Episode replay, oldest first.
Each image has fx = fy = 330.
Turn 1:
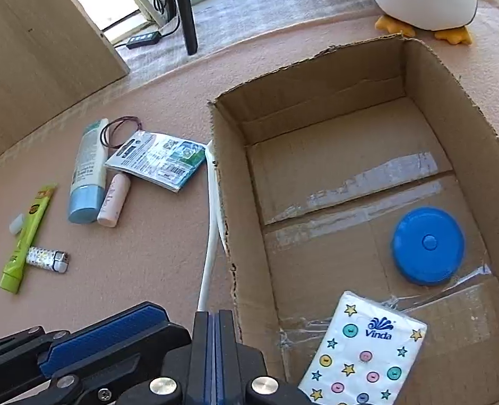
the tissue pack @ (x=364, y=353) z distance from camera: 15.3 centimetres
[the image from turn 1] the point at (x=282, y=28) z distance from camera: 35.8 centimetres
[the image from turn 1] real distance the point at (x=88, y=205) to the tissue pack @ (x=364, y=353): 28.2 centimetres
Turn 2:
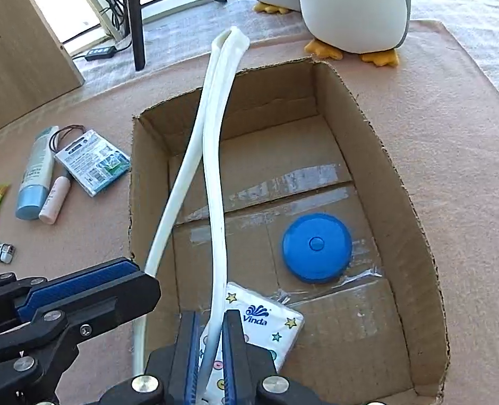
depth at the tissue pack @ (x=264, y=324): 18.4 centimetres
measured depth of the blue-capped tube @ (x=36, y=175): 32.8 centimetres
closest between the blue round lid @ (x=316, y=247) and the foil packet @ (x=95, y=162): The blue round lid
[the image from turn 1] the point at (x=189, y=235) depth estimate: 27.1 centimetres
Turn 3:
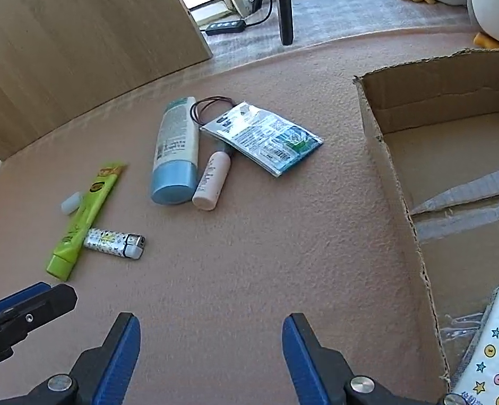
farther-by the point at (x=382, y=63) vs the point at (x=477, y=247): 12.4 centimetres
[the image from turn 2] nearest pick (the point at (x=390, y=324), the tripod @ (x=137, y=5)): The point at (x=390, y=324)
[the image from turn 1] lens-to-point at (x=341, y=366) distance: 15.4 centimetres
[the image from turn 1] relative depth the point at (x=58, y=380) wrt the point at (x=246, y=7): -33.1 centimetres
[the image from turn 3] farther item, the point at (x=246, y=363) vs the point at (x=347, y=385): The point at (x=246, y=363)
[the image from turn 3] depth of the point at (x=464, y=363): 13.9 centimetres
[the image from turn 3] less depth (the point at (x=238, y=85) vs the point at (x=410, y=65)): The point at (x=410, y=65)
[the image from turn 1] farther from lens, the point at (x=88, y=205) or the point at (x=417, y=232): The point at (x=88, y=205)
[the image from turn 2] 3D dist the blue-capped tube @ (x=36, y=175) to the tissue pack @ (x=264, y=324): 31.6 centimetres
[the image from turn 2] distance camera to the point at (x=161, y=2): 49.7 centimetres
